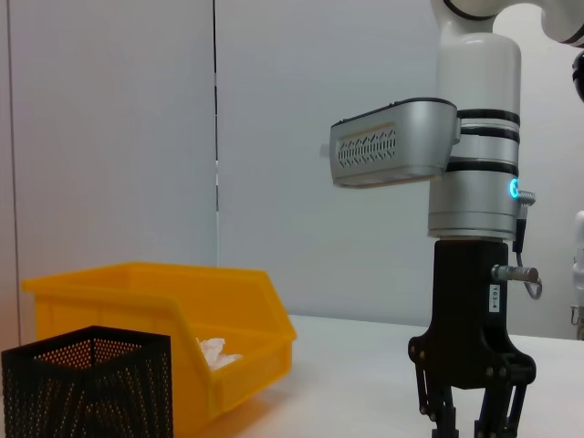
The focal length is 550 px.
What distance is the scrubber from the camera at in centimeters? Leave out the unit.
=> not visible
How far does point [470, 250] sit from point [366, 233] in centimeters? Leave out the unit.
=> 49.3
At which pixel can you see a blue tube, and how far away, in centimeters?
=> not in view
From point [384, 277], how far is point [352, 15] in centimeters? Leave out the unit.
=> 39.6
